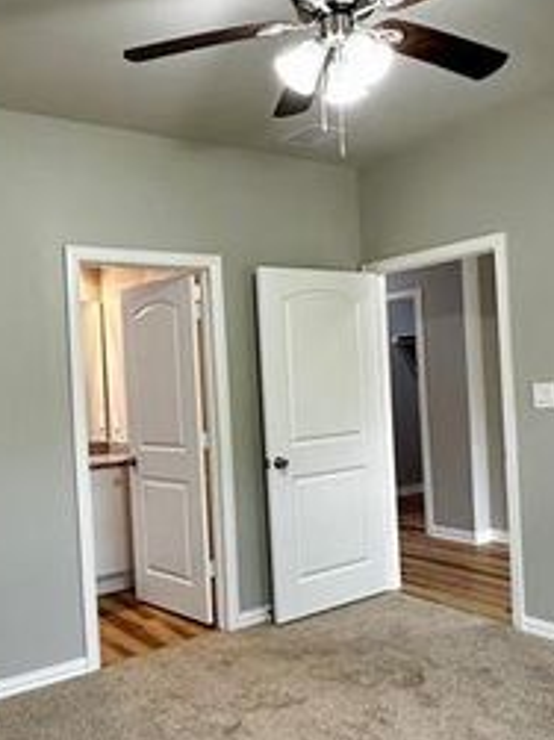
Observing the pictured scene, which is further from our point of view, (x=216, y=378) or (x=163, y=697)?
(x=216, y=378)

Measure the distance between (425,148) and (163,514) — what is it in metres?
2.58

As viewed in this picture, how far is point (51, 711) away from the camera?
3.07 metres

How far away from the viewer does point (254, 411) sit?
4.17 m

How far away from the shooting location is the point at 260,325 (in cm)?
408

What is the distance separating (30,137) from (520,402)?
8.86 feet

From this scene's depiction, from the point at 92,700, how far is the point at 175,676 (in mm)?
396

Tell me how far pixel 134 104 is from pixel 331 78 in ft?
4.75

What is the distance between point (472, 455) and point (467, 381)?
22.5 inches

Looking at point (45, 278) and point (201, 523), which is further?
point (201, 523)

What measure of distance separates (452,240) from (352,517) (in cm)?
167

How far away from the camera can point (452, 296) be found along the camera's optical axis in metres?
6.00

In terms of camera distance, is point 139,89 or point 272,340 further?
point 272,340

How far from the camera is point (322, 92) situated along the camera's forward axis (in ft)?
7.99

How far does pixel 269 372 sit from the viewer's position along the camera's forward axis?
13.3 feet

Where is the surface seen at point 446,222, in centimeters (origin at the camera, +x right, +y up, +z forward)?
(92, 80, 418)

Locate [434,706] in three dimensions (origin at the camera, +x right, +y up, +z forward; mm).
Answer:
(626, -1353, 3017)

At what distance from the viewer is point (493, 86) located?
141 inches

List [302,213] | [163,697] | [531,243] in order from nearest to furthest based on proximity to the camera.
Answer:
[163,697], [531,243], [302,213]

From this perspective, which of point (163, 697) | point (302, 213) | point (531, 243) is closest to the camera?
point (163, 697)

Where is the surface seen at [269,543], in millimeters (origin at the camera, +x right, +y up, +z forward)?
(-49, -965, 4125)

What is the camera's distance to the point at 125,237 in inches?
147

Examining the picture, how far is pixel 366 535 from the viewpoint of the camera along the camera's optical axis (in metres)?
4.48
